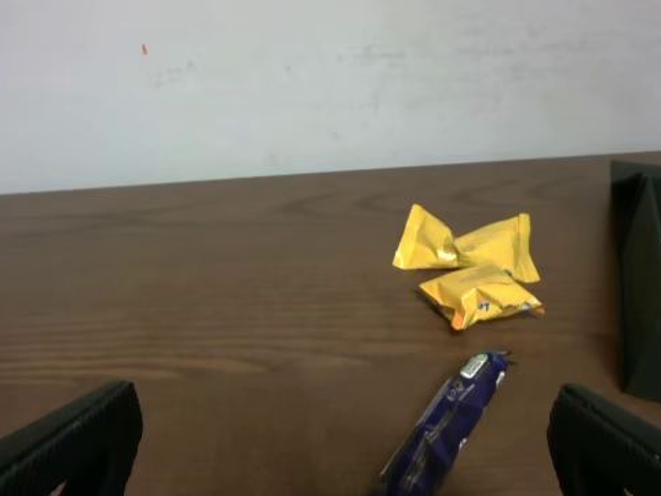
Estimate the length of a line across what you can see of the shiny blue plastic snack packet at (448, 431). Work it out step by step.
Real size ≈ 2.6 cm
Opposite edges: (423, 414), (464, 441)
Size in the image = √((464 - 423)² + (441 - 414)²) = 49 px
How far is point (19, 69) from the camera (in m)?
0.531
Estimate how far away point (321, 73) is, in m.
0.546
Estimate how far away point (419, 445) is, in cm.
22.2
